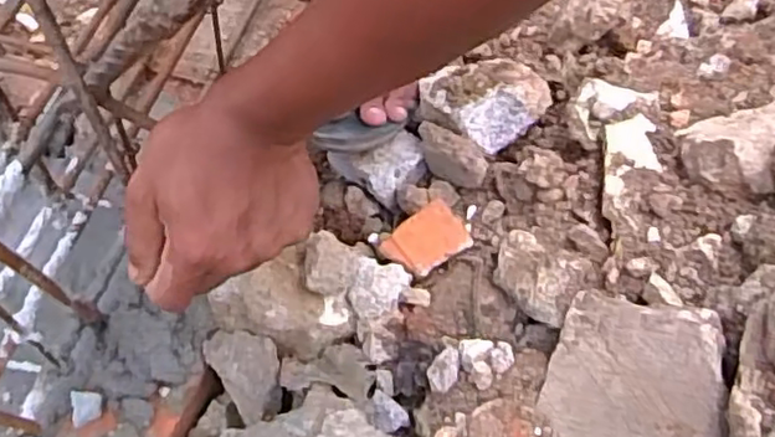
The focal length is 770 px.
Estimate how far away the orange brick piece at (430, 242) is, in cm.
59.1
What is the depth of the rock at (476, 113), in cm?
60.1
